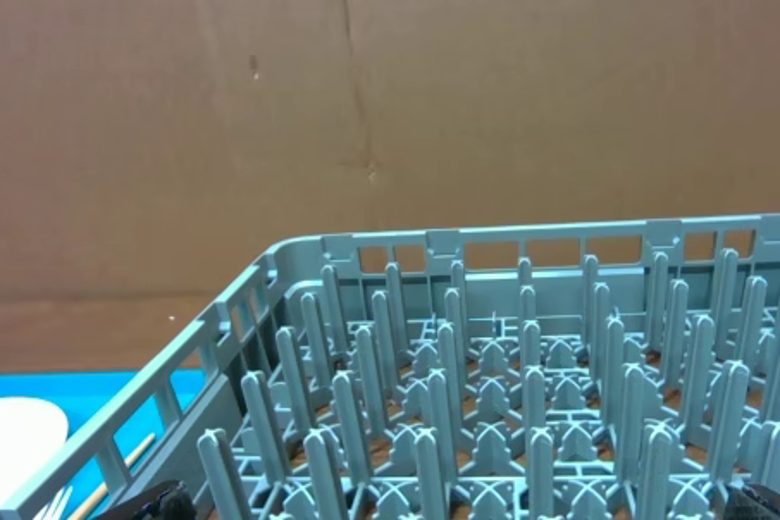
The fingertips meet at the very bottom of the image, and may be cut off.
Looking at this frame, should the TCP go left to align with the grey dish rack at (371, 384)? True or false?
true

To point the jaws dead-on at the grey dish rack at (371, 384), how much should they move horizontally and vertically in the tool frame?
You'd move 63 millimeters to the left and 138 millimeters down.

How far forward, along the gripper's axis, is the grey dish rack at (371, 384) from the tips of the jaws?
The grey dish rack at (371, 384): 258 millimeters.

